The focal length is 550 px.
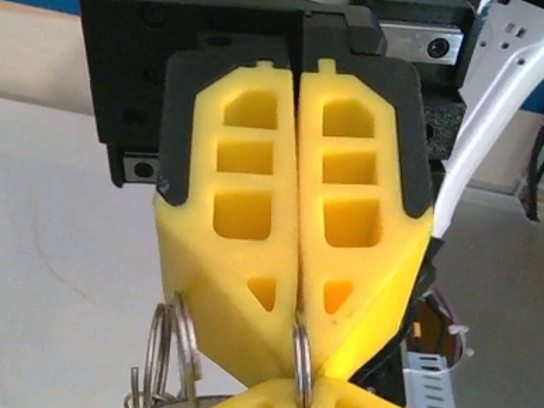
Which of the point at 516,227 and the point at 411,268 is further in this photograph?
the point at 516,227

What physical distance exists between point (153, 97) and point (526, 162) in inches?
29.18

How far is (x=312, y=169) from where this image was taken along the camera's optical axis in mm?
103

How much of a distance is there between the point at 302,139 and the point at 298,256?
24 millimetres

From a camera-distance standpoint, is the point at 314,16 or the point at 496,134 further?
the point at 496,134

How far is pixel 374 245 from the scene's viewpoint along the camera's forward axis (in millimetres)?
100

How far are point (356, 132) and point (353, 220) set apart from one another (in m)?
0.02

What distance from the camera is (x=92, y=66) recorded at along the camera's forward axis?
0.14m

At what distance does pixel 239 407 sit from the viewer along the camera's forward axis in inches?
3.18

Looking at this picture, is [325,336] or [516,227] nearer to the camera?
[325,336]

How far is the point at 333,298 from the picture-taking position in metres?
0.09

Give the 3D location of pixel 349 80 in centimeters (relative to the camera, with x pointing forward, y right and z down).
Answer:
(11.4, 1.6, -2.6)

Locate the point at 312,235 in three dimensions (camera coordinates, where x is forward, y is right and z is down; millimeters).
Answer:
(97, 7, 6)

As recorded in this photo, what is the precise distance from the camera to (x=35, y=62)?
766 millimetres

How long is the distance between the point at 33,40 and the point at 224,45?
2.350 feet

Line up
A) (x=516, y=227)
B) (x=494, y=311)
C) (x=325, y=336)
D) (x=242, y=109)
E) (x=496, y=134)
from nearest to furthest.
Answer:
(x=325, y=336)
(x=242, y=109)
(x=496, y=134)
(x=494, y=311)
(x=516, y=227)

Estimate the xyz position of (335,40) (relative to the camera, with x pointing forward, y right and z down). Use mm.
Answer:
(121, 14, -36)

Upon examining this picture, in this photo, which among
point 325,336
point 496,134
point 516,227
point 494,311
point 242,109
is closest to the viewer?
point 325,336

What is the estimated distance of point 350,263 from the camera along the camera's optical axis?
9.5 cm

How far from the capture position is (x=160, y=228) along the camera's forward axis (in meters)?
0.10

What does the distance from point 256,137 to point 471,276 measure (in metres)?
0.59

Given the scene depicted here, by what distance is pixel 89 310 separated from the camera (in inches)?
20.36
